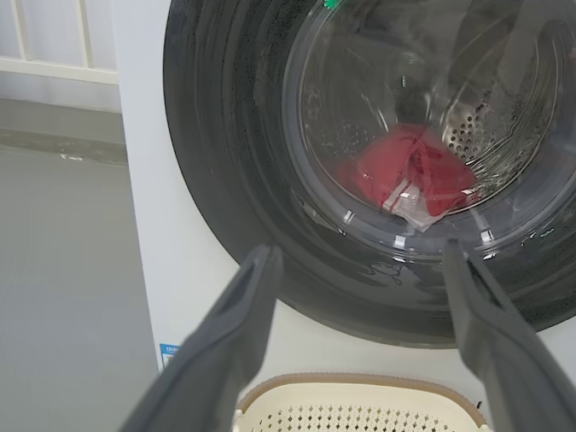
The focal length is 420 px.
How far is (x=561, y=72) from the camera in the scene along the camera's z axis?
1.069ft

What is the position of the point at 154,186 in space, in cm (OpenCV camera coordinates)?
(-12.6, -3.0, 43.6)

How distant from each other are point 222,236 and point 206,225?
0.039 metres

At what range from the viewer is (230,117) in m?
0.369

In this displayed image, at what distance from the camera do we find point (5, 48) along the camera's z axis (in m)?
1.199

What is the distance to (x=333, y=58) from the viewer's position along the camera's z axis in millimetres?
380

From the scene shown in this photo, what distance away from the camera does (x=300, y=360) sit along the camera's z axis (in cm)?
52.7

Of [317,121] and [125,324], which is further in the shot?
[125,324]

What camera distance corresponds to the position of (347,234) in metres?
0.431

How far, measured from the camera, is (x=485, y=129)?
0.409 m

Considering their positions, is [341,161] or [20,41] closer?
[341,161]

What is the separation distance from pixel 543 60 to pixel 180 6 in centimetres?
31.1

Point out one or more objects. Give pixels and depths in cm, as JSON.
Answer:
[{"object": "door", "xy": [221, 97], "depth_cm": 35.8}, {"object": "clothes", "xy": [409, 177], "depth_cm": 47.2}]

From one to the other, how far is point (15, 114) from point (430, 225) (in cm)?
127.6

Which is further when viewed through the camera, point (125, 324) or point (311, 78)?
point (125, 324)

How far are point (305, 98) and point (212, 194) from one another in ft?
0.404

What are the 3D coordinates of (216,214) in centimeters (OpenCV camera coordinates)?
(-6.4, -0.2, 40.6)

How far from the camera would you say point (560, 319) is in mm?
379
